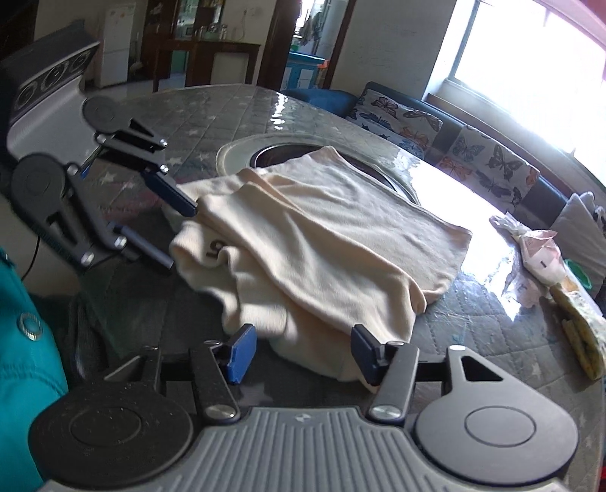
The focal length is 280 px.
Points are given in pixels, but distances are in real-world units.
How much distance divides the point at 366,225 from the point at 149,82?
4.51 m

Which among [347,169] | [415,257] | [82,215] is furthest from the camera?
[347,169]

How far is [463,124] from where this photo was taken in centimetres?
152.8

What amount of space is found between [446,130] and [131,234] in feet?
6.53

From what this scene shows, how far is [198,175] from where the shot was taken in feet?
1.09

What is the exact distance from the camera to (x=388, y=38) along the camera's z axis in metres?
1.58

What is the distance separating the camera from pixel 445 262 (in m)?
0.31

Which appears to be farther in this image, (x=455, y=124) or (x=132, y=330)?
(x=455, y=124)

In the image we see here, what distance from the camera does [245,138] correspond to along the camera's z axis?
0.45 meters

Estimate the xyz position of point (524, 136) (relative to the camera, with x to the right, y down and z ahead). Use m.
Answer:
(1.938, -1.100, 1.714)

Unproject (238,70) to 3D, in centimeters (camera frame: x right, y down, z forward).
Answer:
(-69.6, -205.9, 246.1)

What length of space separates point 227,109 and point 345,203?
0.41 metres

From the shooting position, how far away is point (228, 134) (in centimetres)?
45.3

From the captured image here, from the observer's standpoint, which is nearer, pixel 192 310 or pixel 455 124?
pixel 192 310

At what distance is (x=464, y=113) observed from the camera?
1711 millimetres

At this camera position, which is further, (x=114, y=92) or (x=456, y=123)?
(x=114, y=92)

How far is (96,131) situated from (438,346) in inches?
13.38

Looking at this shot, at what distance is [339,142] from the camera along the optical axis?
1.770 feet

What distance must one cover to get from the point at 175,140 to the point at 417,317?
1.407ft

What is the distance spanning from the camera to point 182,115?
1.611 ft

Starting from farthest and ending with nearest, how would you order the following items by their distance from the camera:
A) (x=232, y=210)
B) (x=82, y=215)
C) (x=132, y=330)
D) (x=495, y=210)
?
(x=495, y=210) > (x=232, y=210) > (x=132, y=330) > (x=82, y=215)

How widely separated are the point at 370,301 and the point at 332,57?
2.47m

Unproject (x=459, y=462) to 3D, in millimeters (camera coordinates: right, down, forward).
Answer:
(29, 37, 36)
